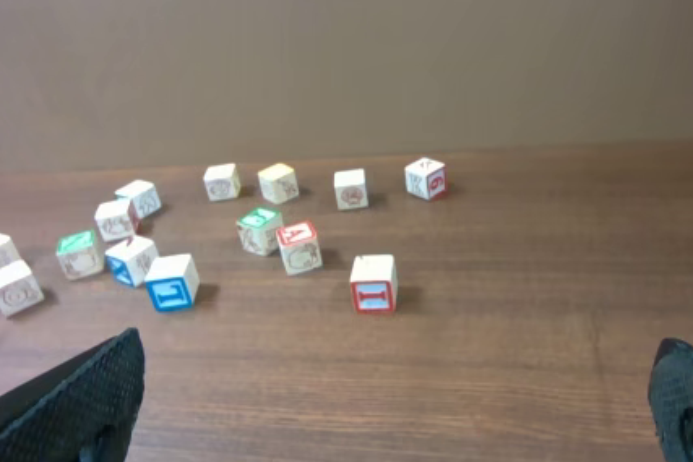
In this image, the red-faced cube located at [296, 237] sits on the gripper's left.
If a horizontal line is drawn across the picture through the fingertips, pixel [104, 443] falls below it.
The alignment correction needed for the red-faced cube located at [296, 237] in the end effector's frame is 86 mm to the left and 160 mm down.
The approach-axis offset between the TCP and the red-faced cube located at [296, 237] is 300 mm.
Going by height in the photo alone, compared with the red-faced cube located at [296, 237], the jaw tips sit lower.
